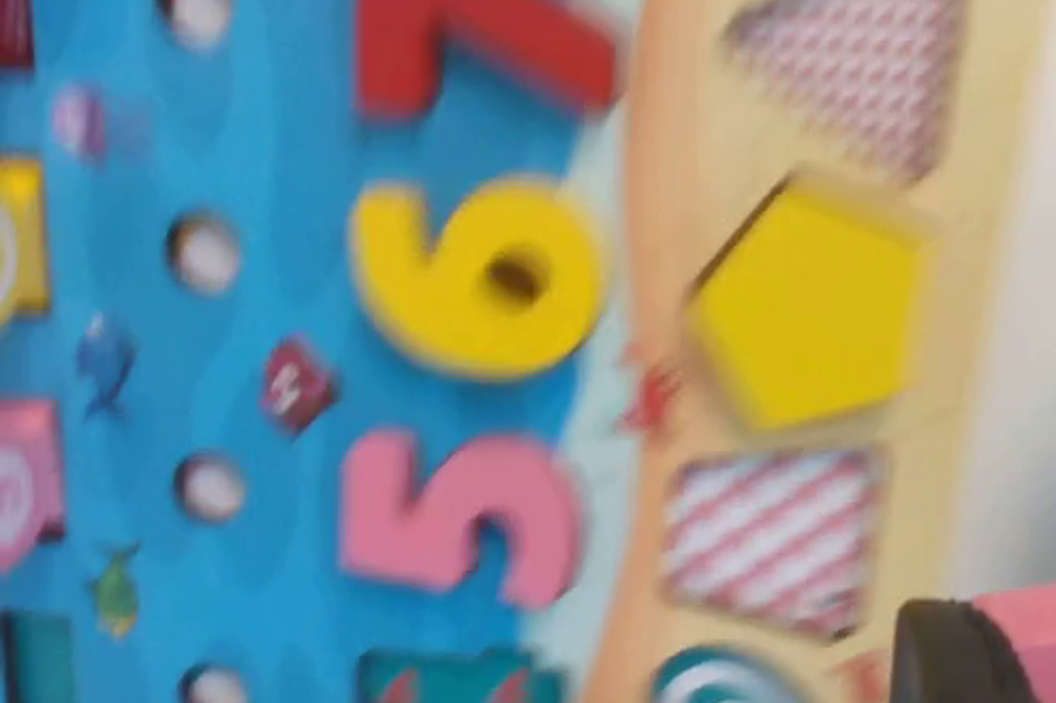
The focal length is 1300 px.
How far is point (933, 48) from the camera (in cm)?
19.1
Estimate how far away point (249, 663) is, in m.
0.233
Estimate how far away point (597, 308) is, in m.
0.200
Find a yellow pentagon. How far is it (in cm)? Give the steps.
Location: (800, 310)
Edge pixels: (710, 271), (907, 364)
Apparent span = √((907 − 710)² + (364 − 271)²) = 218 px
Actual span ≈ 3.3 cm
Distance = focal length × actual span ÷ apparent span = 1300 × 3.3 ÷ 218 = 19.7 cm
